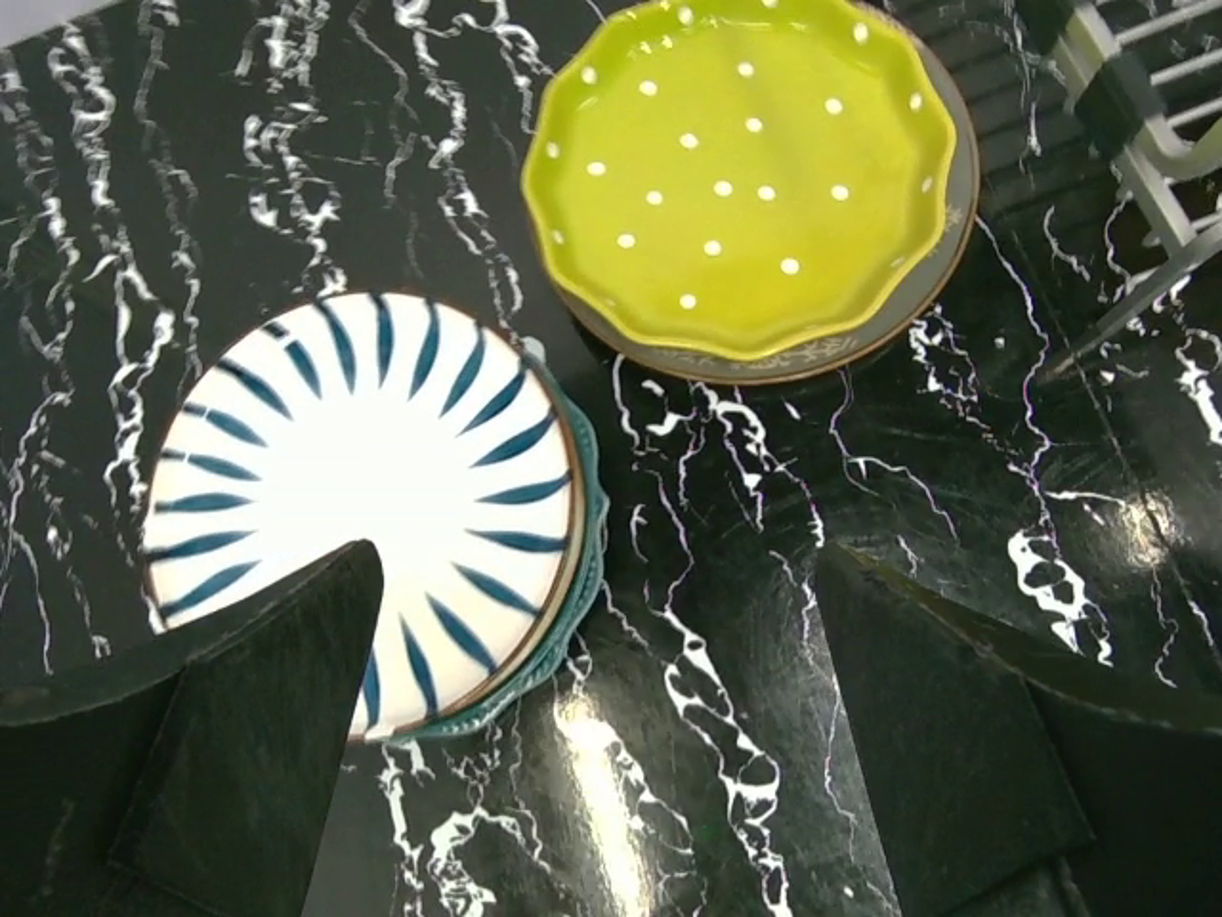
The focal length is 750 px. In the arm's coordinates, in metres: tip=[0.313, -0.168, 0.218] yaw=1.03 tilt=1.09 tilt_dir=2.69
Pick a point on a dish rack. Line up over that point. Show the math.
Dish rack: at (1117, 96)
Going straight down, the gripper lands at: (676, 600)
Offset right in the image: about 0.177 m
Offset up in the image: about 0.188 m
Image right, in the arm's axes = (cos(yaw), sin(yaw)) = (cos(1.03), sin(1.03)) = (0.515, 0.857)
Image up, in the arm's axes = (-sin(yaw), cos(yaw)) = (-0.857, 0.515)
Move = offset right * image right + offset up * image up = 0.177 * (0.515, 0.857) + 0.188 * (-0.857, 0.515) = (-0.070, 0.249) m
New position = tip + move = (0.313, -0.168) + (-0.070, 0.249) = (0.243, 0.081) m
Distance to move = sqrt((-0.070)^2 + 0.249^2) = 0.259 m
Lined up already (within 0.02 m)? 0.259 >= 0.02, so no
